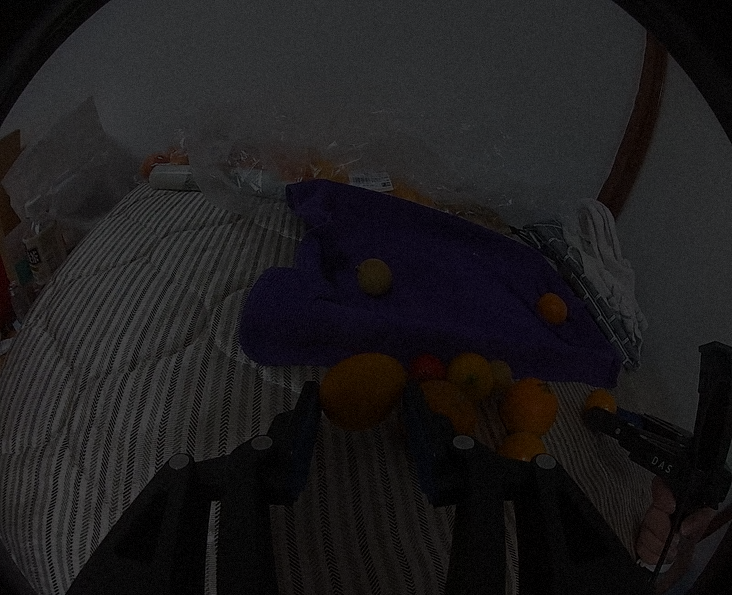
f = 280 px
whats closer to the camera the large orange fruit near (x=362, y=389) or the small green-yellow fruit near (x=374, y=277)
large orange fruit

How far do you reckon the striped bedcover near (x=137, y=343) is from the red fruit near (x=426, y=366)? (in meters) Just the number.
0.173

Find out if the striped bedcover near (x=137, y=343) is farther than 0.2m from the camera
no

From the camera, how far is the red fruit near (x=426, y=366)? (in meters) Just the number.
0.157

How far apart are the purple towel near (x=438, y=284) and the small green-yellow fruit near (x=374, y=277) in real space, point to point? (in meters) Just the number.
0.084

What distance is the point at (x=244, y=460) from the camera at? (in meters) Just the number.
0.067

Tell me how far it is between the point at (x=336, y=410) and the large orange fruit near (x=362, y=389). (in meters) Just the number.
0.014

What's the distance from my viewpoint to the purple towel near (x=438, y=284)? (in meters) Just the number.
0.252

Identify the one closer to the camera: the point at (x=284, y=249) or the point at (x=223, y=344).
point at (x=223, y=344)

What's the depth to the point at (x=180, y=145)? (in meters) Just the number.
0.242

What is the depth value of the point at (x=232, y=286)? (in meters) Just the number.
0.183

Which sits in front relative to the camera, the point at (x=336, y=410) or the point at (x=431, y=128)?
point at (x=336, y=410)

